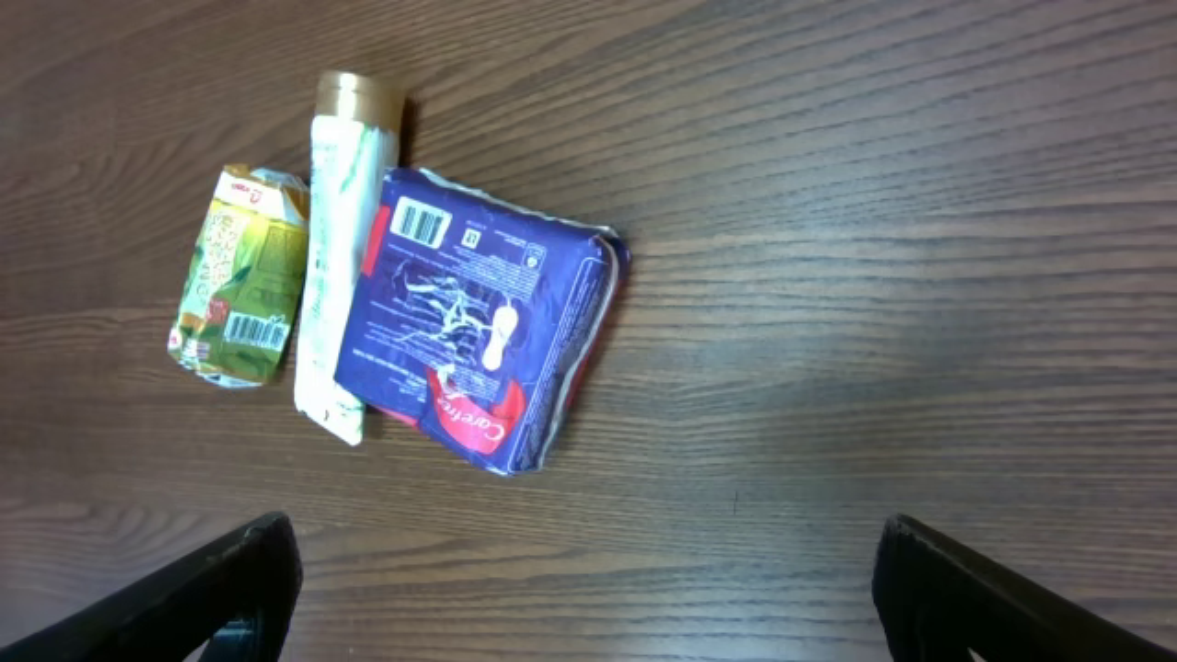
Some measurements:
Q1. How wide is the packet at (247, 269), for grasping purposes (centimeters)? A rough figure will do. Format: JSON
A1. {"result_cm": 7}

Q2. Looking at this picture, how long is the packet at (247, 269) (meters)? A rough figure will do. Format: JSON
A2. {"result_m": 0.14}

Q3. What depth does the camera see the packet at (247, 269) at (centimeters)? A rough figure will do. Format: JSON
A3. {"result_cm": 36}

